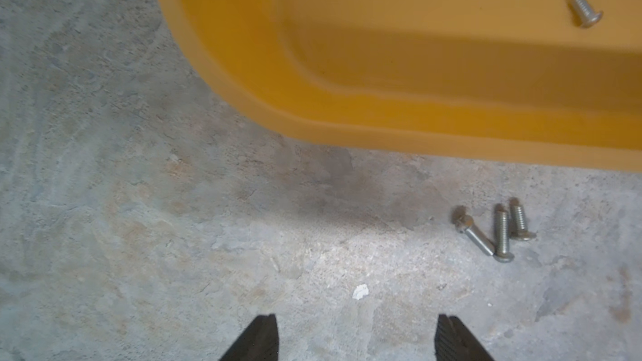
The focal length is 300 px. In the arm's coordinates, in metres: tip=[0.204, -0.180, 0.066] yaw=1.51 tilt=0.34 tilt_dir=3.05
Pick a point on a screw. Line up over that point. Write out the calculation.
Screw: at (465, 224)
Where the gripper would land: (358, 245)
Gap right in the picture ≈ 0.051 m
Gap up in the picture ≈ 0.011 m
Picture right, in the arm's axes = (cos(yaw), sin(yaw)) = (cos(1.51), sin(1.51)) = (0.061, 0.998)
Picture up, in the arm's axes = (-sin(yaw), cos(yaw)) = (-0.998, 0.061)
Move = gap right × picture right + gap up × picture up = 0.051 × (0.061, 0.998) + 0.011 × (-0.998, 0.061) = (-0.008, 0.052) m
Target = tip + move = (0.204, -0.180) + (-0.008, 0.052) = (0.196, -0.128) m
Distance to move = √((-0.008)² + 0.052²) = 0.053 m
Lined up to begin with (within 0.02 m)? 0.053 ≥ 0.02, so no
